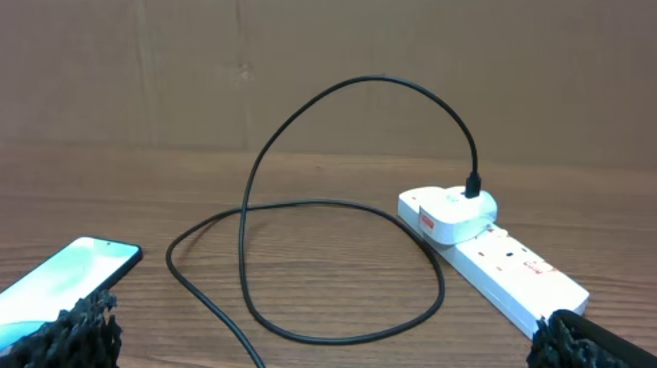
Aligning the TCP with the phone requires a shift to the left.
The phone appears at a camera distance of 38.0 cm.
